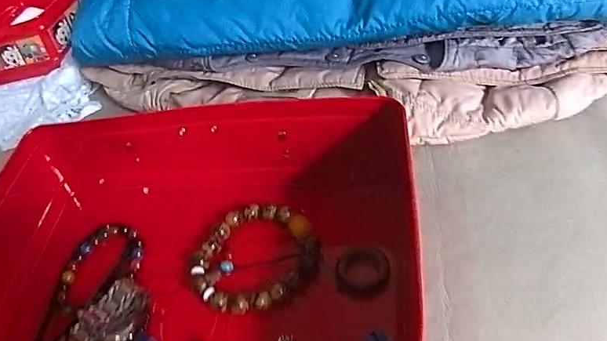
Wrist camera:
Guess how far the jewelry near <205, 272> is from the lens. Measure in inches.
10.8 in
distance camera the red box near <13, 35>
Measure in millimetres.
425 mm
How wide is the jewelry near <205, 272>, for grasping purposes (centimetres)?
7.4 cm
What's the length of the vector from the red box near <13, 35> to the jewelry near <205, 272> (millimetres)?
345 mm
